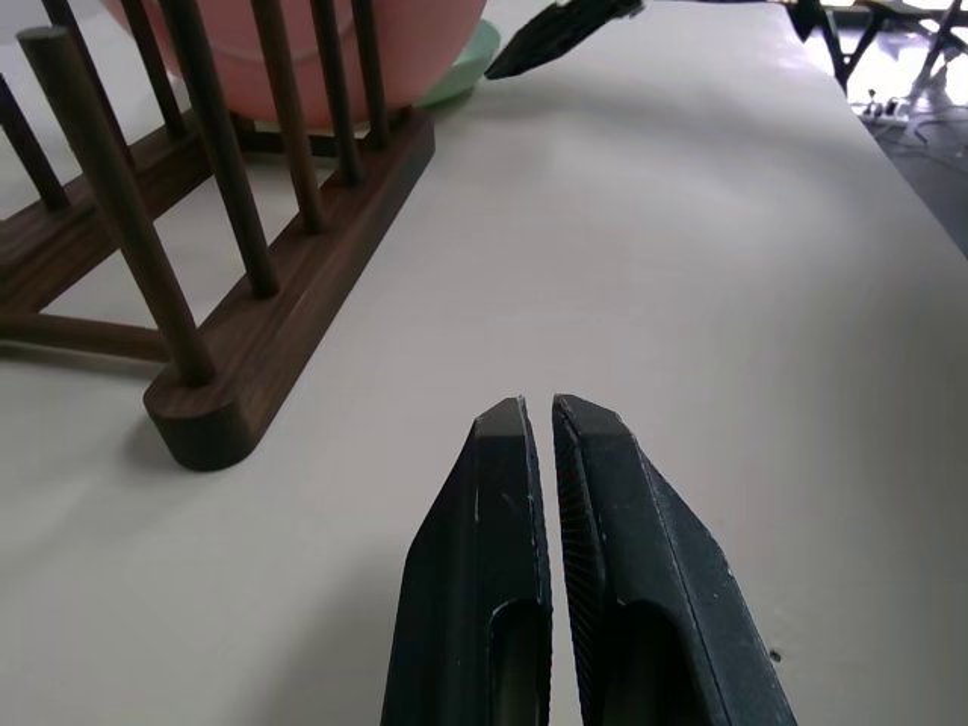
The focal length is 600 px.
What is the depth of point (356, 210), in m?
0.218
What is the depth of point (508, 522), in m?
0.068
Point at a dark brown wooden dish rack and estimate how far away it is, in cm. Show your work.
Position in the image: (214, 401)
Endpoints: (217, 79), (217, 468)
Apparent size = 468 - 79 = 389 px
Actual size ≈ 9.5 cm
Distance = focal length · actual size / apparent size = 600 · 9.5 / 389 = 14.7 cm
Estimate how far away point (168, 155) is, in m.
0.257
